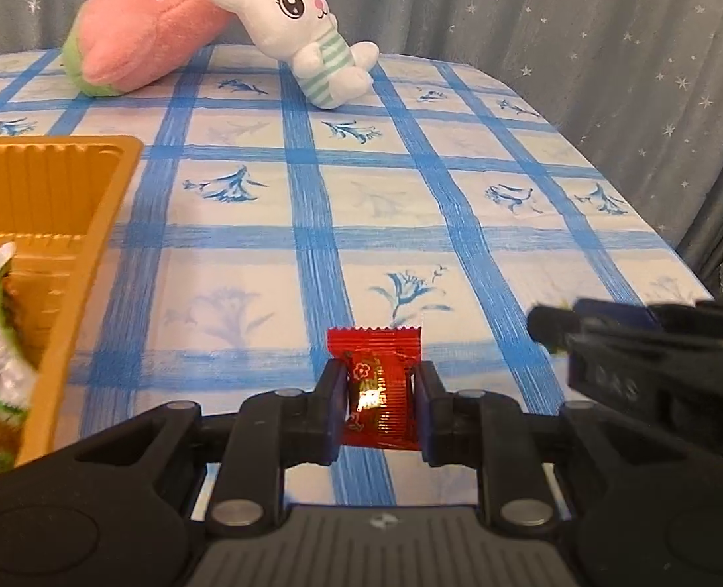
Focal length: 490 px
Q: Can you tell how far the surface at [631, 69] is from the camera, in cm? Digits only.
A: 86.5
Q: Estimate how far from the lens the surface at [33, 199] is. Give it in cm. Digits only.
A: 28.1
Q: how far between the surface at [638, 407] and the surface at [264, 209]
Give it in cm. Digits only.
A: 28.6
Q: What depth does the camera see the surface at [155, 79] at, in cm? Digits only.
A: 46.7
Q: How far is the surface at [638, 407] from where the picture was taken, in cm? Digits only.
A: 13.6
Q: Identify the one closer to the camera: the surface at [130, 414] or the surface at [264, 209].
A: surface at [130, 414]
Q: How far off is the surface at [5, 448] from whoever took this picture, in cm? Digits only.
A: 17.4
